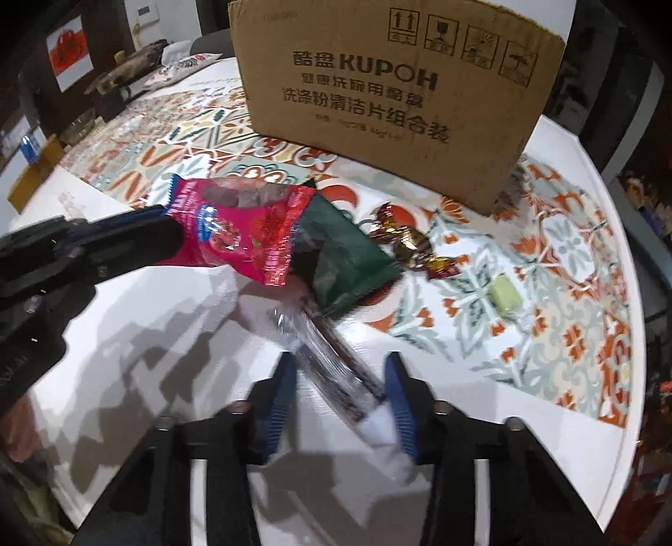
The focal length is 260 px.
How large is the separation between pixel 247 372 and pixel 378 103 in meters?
0.182

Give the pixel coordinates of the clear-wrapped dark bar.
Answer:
(331, 370)

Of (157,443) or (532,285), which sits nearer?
(157,443)

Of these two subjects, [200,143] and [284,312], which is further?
[200,143]

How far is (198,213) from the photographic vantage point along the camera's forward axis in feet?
0.304

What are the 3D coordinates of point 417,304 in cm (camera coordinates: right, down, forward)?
(4.4, 0.8, 14.1)

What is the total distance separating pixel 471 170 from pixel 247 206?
142mm

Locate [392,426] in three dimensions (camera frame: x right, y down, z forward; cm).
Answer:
(2.6, 6.7, 11.2)

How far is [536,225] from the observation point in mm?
172

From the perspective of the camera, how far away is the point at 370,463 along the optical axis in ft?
0.343

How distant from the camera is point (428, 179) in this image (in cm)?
17.3

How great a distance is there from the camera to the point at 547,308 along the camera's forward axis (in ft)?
0.453

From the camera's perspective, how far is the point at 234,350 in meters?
0.130

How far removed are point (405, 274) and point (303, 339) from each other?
7.0 cm

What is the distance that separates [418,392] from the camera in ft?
0.285

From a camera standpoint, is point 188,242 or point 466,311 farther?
point 466,311

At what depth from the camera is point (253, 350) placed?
0.130 meters

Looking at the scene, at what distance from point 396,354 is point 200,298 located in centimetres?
11.8
